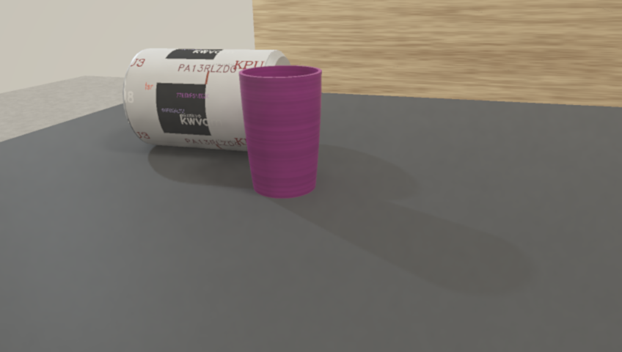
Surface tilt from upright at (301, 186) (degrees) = 5
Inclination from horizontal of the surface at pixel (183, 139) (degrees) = 49
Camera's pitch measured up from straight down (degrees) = 68
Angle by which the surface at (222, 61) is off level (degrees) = 31
